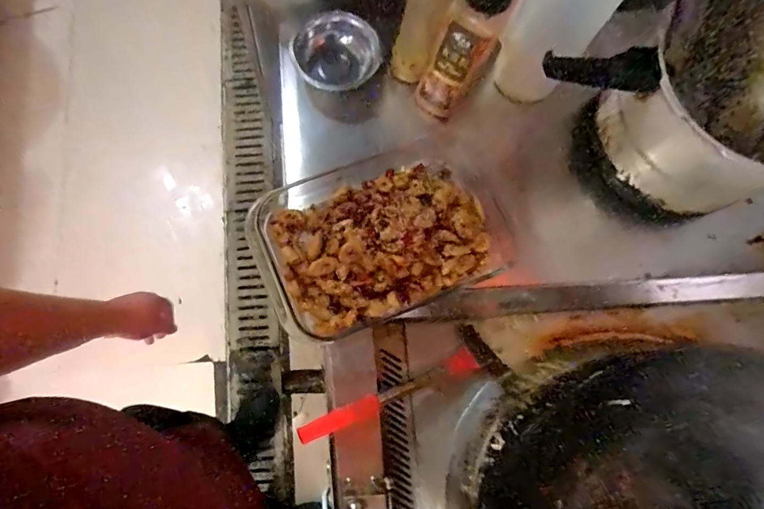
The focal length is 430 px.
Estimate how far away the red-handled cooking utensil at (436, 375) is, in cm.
65.4
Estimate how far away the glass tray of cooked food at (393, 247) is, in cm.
66.6
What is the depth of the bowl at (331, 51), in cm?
72.3
